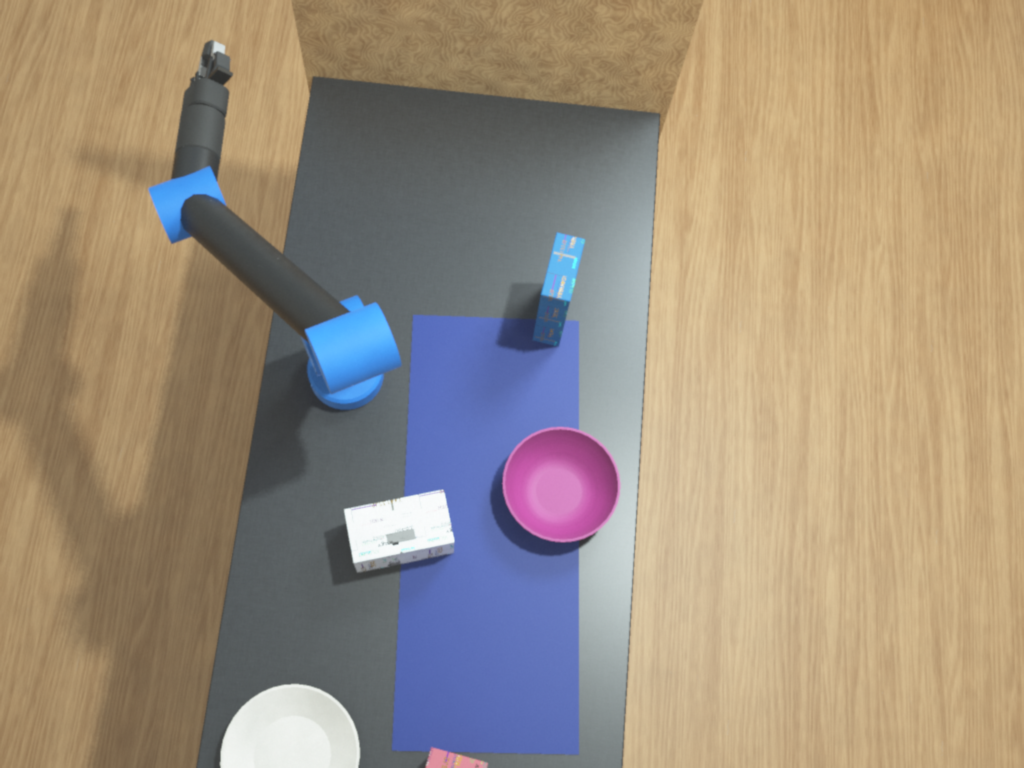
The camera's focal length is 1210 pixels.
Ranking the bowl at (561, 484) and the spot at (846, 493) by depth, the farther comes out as the spot at (846, 493).
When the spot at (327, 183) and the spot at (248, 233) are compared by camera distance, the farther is the spot at (327, 183).
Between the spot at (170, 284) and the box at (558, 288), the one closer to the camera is the box at (558, 288).
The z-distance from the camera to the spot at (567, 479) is 1.59 m.
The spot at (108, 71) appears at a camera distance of 2.50 m.
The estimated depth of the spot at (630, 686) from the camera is 2.15 m.
